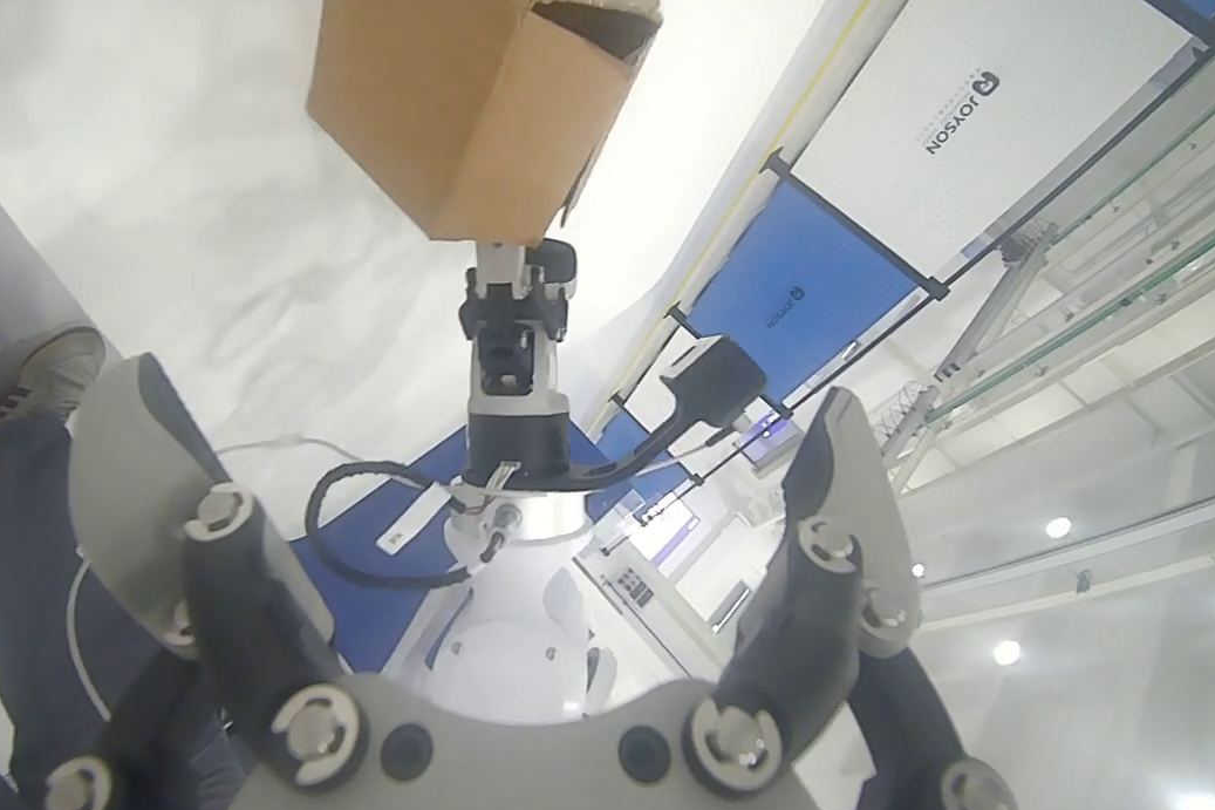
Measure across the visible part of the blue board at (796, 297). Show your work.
Actual size: about 91.7 cm
Endpoints: (734, 247), (850, 341)
Apparent size = sqrt((850 - 734)^2 + (341 - 247)^2) = 149 px
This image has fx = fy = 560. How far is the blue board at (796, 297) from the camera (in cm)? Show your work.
Depth = focal length * actual size / apparent size = 560 * 91.7 / 149 = 344.6 cm
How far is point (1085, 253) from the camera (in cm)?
431.1
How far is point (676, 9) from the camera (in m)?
0.34
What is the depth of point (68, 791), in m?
0.06
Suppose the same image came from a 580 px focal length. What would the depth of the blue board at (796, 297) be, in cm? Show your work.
Depth = focal length * actual size / apparent size = 580 * 91.7 / 149 = 357.0 cm
